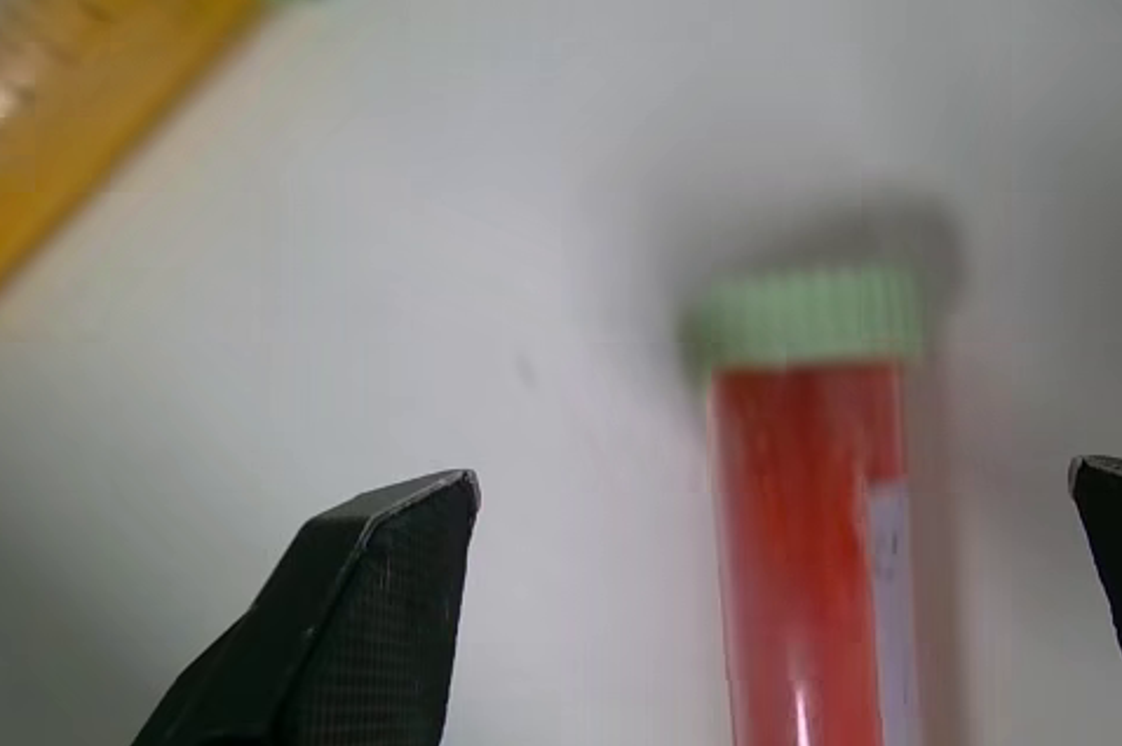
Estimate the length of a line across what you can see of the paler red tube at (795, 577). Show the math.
Physical size ≈ 2.6 cm
Opposite edges: (723, 579), (909, 576)
Size in pixels = √((909 - 723)² + (579 - 576)²) = 186 px
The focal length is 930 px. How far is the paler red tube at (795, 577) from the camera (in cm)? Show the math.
Distance from the camera = focal length · physical size / size in pixels = 930 · 2.6 / 186 = 13.0 cm
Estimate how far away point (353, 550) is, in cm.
7.5
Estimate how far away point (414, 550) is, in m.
0.09
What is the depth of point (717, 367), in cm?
12.8
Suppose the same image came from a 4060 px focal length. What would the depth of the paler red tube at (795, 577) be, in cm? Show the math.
Distance from the camera = focal length · physical size / size in pixels = 4060 · 2.6 / 186 = 56.8 cm
